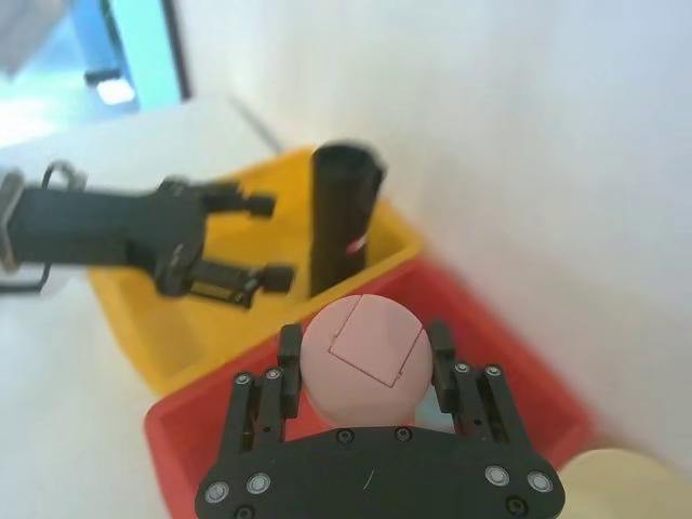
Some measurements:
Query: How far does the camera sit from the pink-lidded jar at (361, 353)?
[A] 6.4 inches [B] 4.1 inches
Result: [A] 6.4 inches
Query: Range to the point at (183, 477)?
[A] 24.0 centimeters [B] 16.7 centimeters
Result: [A] 24.0 centimeters
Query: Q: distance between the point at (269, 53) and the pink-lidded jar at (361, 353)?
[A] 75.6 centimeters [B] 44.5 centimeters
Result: [B] 44.5 centimeters
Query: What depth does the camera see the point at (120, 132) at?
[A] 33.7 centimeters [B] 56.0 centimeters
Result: [B] 56.0 centimeters
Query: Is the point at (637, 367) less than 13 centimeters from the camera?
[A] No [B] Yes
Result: [A] No
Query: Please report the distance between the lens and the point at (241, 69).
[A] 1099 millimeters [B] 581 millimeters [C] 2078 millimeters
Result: [B] 581 millimeters
